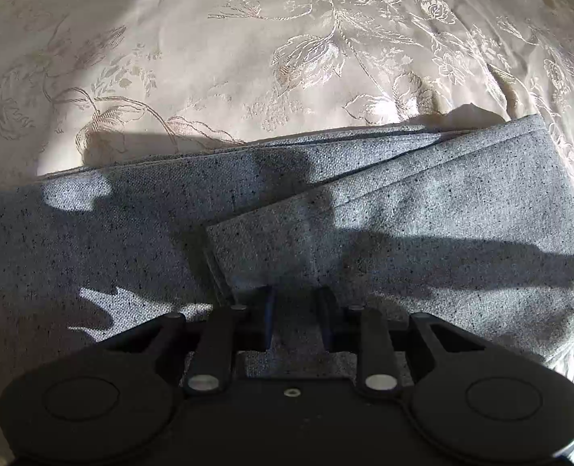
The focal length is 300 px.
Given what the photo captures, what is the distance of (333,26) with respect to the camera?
8.49 inches

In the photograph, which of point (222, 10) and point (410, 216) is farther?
point (222, 10)

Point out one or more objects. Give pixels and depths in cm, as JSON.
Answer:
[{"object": "cream embroidered bedspread", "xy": [209, 41], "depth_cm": 20.8}]

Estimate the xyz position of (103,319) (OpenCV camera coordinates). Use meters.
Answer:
(-0.102, 0.049, 0.142)

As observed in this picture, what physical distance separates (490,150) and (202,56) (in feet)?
0.711

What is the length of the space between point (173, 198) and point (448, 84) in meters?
0.228

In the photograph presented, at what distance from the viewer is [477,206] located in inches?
5.74

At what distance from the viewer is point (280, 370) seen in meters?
0.140

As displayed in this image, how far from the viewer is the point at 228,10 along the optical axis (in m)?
0.220

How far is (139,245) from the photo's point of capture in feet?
0.474

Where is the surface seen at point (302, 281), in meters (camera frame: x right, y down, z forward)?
(0.007, 0.023, 0.140)

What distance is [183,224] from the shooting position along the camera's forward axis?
0.145 m

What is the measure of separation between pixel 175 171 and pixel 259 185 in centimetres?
4.4

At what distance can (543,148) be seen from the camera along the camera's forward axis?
5.74 inches

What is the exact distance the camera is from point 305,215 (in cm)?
14.0

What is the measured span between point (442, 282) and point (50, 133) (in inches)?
11.88

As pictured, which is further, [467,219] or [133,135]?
[133,135]

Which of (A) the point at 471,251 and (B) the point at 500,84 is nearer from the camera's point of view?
(A) the point at 471,251
